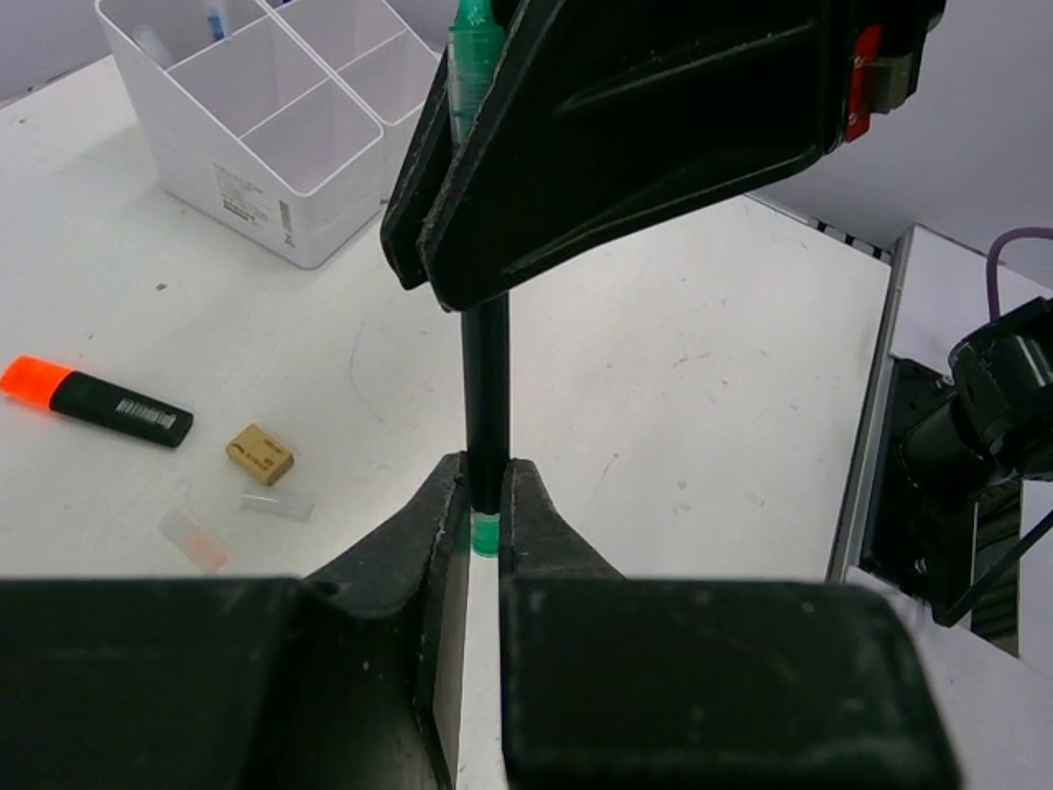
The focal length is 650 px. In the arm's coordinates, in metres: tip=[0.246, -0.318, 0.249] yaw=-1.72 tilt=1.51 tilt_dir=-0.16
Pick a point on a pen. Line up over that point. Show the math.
Pen: pixel (486, 412)
Where the gripper would land: (491, 473)
Offset right in the image ~ -0.005 m
Offset up in the image ~ 0.003 m
Image right, in the arm's axes = (cos(yaw), sin(yaw)) = (cos(-1.72), sin(-1.72)) = (-0.149, -0.989)
Image up, in the arm's axes = (-sin(yaw), cos(yaw)) = (0.989, -0.149)
Move = offset right * image right + offset up * image up = -0.005 * (-0.149, -0.989) + 0.003 * (0.989, -0.149) = (0.004, 0.004) m
Target = tip + move = (0.246, -0.318) + (0.004, 0.004) = (0.250, -0.314) m
Length of the move = sqrt(0.004**2 + 0.004**2) = 0.006 m
Lined up before the move (within 0.02 m)? 0.006 < 0.02, so yes
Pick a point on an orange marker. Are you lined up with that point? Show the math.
Orange marker: pixel (99, 399)
Where the gripper would land: (491, 473)
Offset right in the image ~ -0.201 m
Offset up in the image ~ 0.143 m
Image right, in the arm's axes = (cos(yaw), sin(yaw)) = (cos(-1.72), sin(-1.72)) = (-0.149, -0.989)
Image up, in the arm's axes = (-sin(yaw), cos(yaw)) = (0.989, -0.149)
Move = offset right * image right + offset up * image up = -0.201 * (-0.149, -0.989) + 0.143 * (0.989, -0.149) = (0.171, 0.177) m
Target = tip + move = (0.246, -0.318) + (0.171, 0.177) = (0.417, -0.141) m
Length of the move = sqrt(0.171**2 + 0.177**2) = 0.246 m
Lined up (within 0.02 m)? 0.246 >= 0.02, so no
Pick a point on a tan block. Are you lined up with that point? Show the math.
Tan block: pixel (260, 451)
Where the gripper would land: (491, 473)
Offset right in the image ~ -0.106 m
Offset up in the image ~ 0.122 m
Image right, in the arm's axes = (cos(yaw), sin(yaw)) = (cos(-1.72), sin(-1.72)) = (-0.149, -0.989)
Image up, in the arm's axes = (-sin(yaw), cos(yaw)) = (0.989, -0.149)
Move = offset right * image right + offset up * image up = -0.106 * (-0.149, -0.989) + 0.122 * (0.989, -0.149) = (0.136, 0.087) m
Target = tip + move = (0.246, -0.318) + (0.136, 0.087) = (0.382, -0.231) m
Length of the move = sqrt(0.136**2 + 0.087**2) = 0.161 m
Lined up (within 0.02 m)? 0.161 >= 0.02, so no
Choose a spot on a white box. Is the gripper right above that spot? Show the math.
White box: pixel (277, 211)
Where the gripper would land: (491, 473)
Offset right in the image ~ -0.127 m
Offset up in the image ~ 0.281 m
Image right, in the arm's axes = (cos(yaw), sin(yaw)) = (cos(-1.72), sin(-1.72)) = (-0.149, -0.989)
Image up, in the arm's axes = (-sin(yaw), cos(yaw)) = (0.989, -0.149)
Move = offset right * image right + offset up * image up = -0.127 * (-0.149, -0.989) + 0.281 * (0.989, -0.149) = (0.297, 0.084) m
Target = tip + move = (0.246, -0.318) + (0.297, 0.084) = (0.543, -0.234) m
Length of the move = sqrt(0.297**2 + 0.084**2) = 0.309 m
Lined up (within 0.02 m)? 0.309 >= 0.02, so no
